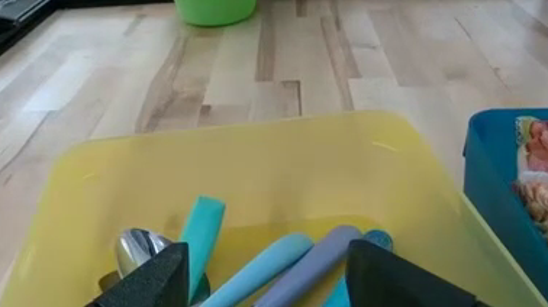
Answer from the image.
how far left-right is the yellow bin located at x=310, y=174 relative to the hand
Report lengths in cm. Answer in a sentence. Relative to the jaws, the side-to-side position of the yellow bin is 3.6 centimetres right.
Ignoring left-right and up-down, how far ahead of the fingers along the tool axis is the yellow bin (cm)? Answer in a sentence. Along the tool axis, the yellow bin sits beyond the tool tip by 15.0 centimetres.
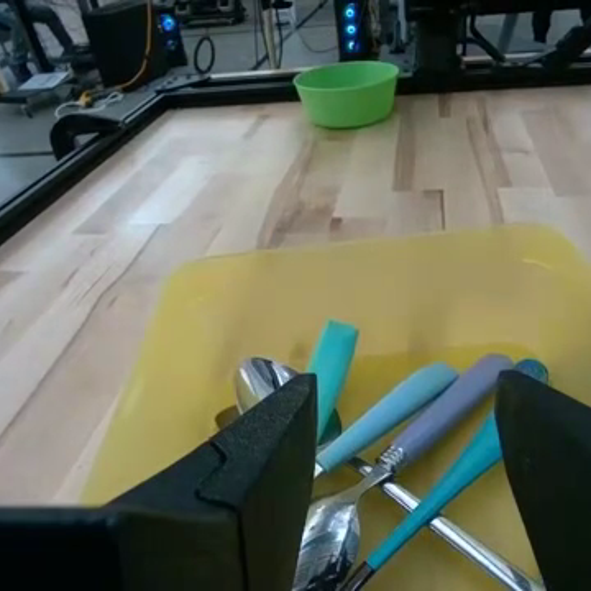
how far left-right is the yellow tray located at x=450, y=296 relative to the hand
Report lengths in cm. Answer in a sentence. Relative to the jaws, the side-to-side position of the yellow tray is 3.4 centimetres right.
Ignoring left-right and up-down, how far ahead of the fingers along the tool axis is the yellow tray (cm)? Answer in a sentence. Along the tool axis, the yellow tray sits beyond the tool tip by 15.0 centimetres.
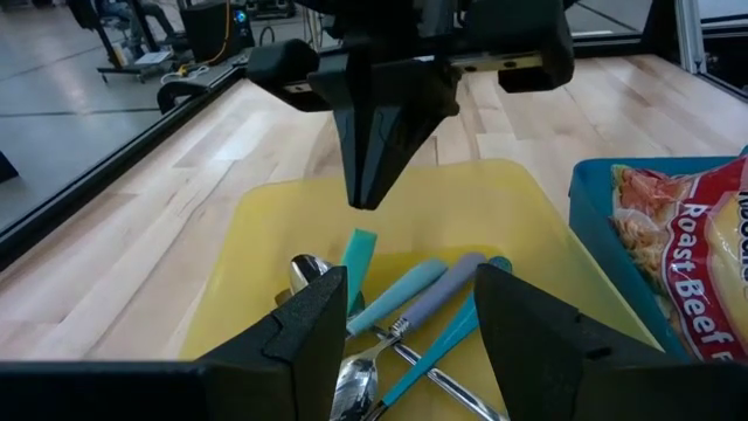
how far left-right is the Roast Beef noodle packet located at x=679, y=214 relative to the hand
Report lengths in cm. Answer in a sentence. Relative to the jaws, the side-to-side position of the Roast Beef noodle packet is 13.2 centimetres right.
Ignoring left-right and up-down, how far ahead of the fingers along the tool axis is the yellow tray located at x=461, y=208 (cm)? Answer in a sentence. Along the tool axis, the yellow tray sits beyond the tool tip by 15.4 centimetres.
